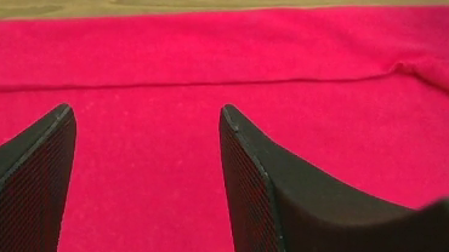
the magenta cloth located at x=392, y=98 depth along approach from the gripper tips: 17.5 cm
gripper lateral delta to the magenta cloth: Right 22.3 cm
